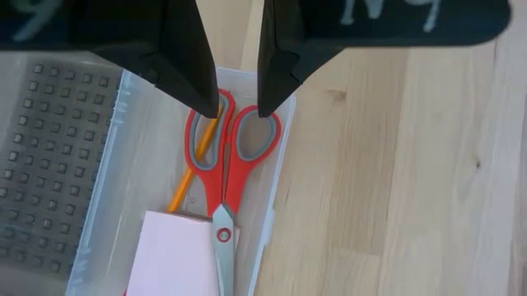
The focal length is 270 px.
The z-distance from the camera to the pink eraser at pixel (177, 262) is 213 millimeters.
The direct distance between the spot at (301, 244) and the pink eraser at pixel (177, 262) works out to 101 millimeters.
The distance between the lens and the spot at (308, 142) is 227 millimeters.
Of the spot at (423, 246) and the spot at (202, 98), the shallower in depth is the spot at (202, 98).
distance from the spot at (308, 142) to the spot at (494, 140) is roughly 150 millimeters
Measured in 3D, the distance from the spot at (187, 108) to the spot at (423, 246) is 228 millimeters.
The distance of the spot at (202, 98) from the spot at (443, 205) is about 217 millimeters.
